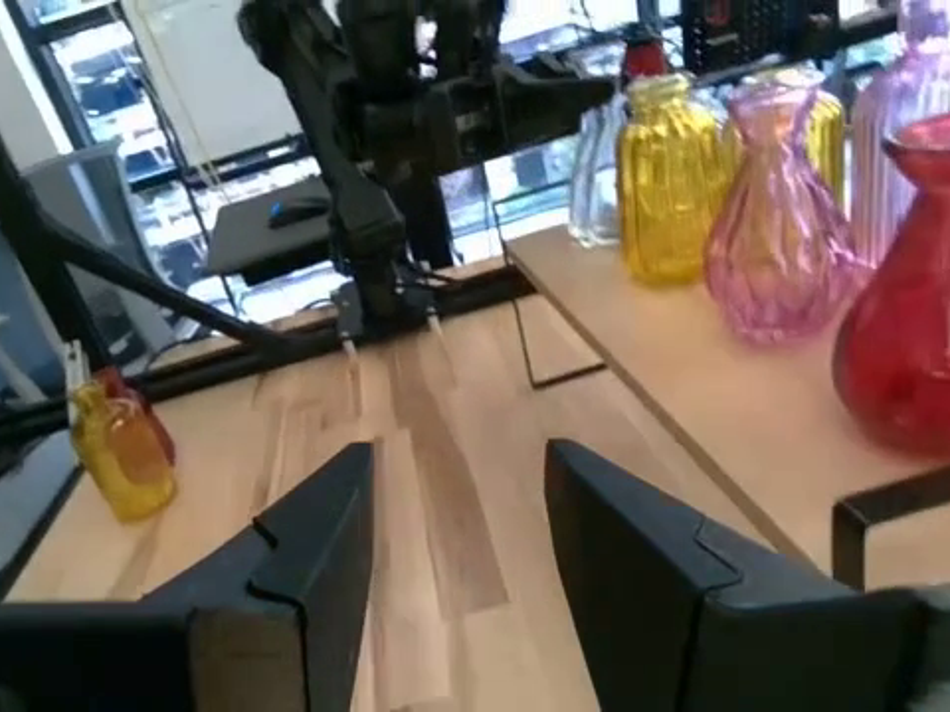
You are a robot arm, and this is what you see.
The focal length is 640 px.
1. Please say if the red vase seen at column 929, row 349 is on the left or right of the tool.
right
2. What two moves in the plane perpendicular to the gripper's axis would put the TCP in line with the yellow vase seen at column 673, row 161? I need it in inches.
right by 5.3 in / up by 1.3 in
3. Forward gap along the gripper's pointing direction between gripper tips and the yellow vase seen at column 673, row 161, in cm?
26.7 cm
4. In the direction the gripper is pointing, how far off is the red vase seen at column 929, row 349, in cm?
8.5 cm
